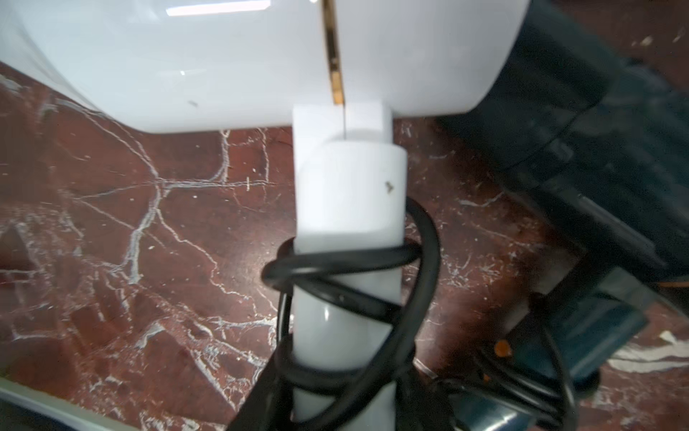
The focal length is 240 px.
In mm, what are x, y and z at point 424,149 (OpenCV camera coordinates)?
(55, -37, 155)

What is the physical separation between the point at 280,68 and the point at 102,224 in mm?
214

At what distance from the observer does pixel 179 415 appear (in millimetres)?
201

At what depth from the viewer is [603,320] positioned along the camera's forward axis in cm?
11.5

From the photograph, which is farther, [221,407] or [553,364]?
[221,407]

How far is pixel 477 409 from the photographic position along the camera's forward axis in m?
0.132

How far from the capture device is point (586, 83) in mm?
85

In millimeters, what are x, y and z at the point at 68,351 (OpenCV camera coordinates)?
(-231, 112, 206)

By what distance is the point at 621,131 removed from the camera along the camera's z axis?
87 mm

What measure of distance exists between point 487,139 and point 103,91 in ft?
0.484

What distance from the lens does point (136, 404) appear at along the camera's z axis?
0.672ft

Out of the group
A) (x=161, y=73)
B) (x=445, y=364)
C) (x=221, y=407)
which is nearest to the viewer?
(x=161, y=73)

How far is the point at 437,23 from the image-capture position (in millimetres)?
55

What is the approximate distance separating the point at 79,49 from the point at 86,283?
214 millimetres

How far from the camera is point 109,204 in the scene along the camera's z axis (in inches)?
7.29

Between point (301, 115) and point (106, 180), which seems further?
point (106, 180)

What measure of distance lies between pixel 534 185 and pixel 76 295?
32.5 cm
